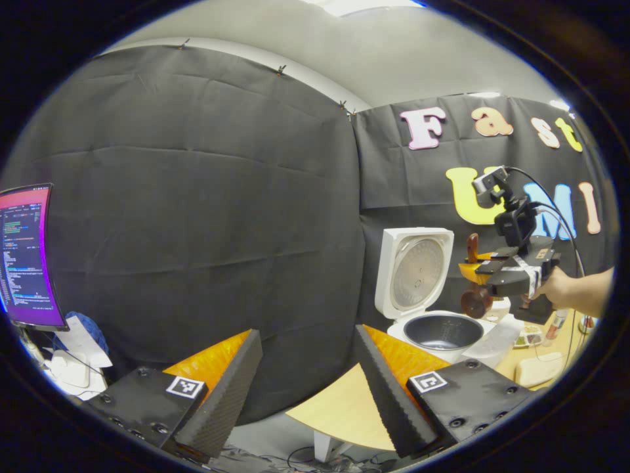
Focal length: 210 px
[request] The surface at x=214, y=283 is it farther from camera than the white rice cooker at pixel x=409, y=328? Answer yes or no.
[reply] Yes.
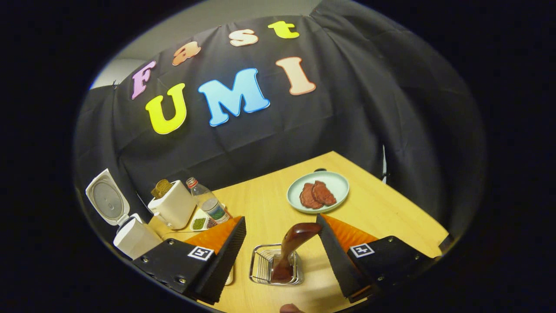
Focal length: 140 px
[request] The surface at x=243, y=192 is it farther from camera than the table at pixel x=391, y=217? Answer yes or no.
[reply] Yes.
